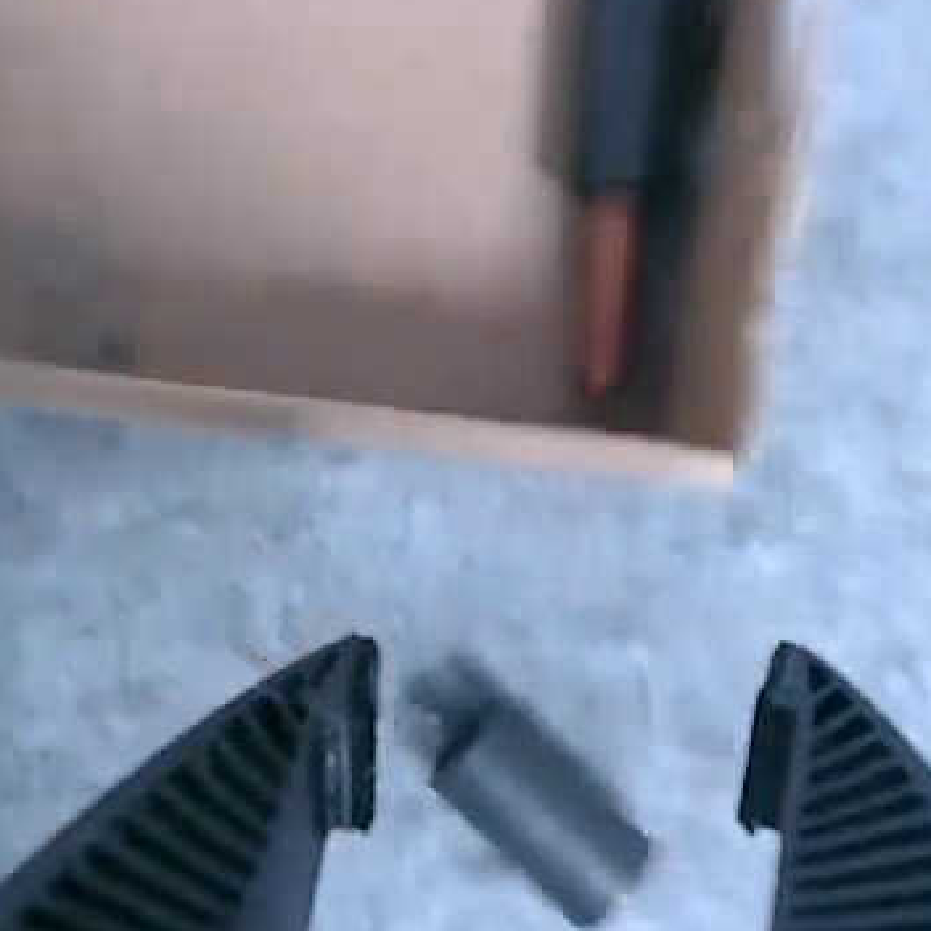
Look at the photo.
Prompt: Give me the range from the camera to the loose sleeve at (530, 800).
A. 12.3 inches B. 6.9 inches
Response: B

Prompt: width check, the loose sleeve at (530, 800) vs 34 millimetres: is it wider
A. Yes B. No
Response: B

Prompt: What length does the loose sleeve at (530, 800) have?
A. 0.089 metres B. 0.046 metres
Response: B

